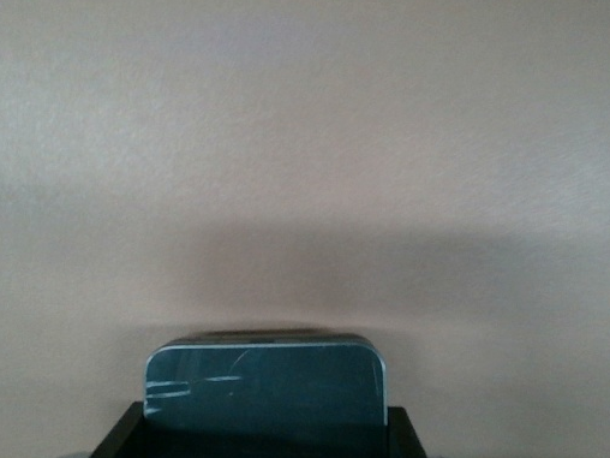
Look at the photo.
which nearer point (424,271) or the phone @ (263,402) ... phone @ (263,402)
point (167,439) camera range (m) ... 0.138
the phone @ (263,402) → point (532,430) length (m) ... 0.108
point (600,256) distance from viewpoint (m) ... 0.169
estimated 3D distance, point (550,144) to point (167,439) (m) ... 0.162
